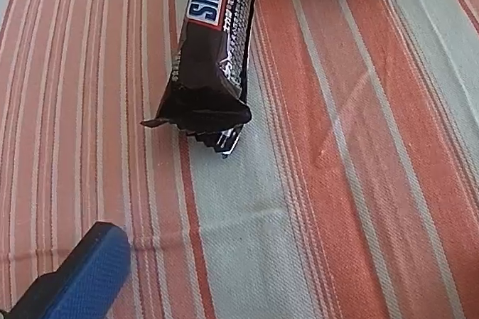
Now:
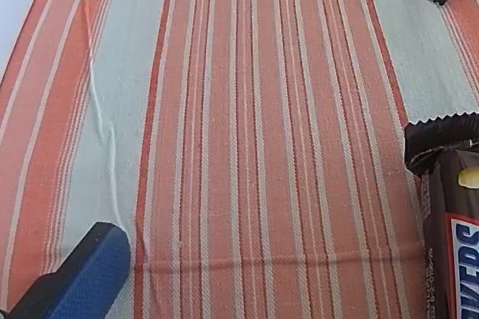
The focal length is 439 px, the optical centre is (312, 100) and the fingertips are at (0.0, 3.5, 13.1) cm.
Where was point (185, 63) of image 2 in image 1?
[10, 78]
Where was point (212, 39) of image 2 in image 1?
[32, 53]
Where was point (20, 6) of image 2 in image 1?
out of view
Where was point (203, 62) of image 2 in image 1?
[23, 75]
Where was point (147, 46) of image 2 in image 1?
out of view
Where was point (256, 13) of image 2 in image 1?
[69, 23]
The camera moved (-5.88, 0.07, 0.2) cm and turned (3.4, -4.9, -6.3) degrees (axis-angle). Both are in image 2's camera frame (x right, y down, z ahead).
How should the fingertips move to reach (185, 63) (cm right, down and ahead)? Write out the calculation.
Match in image 1: (10, 78)
Lens distortion: too large to triangulate
Estimated depth ≈ 14.8 cm
Right of the camera = (x − centre x) × depth ÷ focal length = (185 − 312) × 14.8 ÷ 439 = -4.3 cm
Down from the camera = (y − centre y) × depth ÷ focal length = (63 − 100) × 14.8 ÷ 439 = -1.2 cm
From the fingertips = (right, down, depth) − fingertips = (-4.3, -1.2, 14.8) − (0.0, 3.5, 13.1) = (-4.3, -4.7, 1.7) cm
Would closing now pinch that exact spot? no
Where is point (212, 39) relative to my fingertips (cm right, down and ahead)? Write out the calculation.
Match in image 1: (32, 53)
Lens distortion: too large to triangulate
Estimated depth ≈ 15.4 cm
Right of the camera = (x − centre x) × depth ÷ focal length = (212 − 312) × 15.4 ÷ 439 = -3.5 cm
Down from the camera = (y − centre y) × depth ÷ focal length = (39 − 100) × 15.4 ÷ 439 = -2.1 cm
From the fingertips = (right, down, depth) − fingertips = (-3.5, -2.1, 15.4) − (0.0, 3.5, 13.1) = (-3.5, -5.6, 2.3) cm
Would closing now pinch that exact spot? no
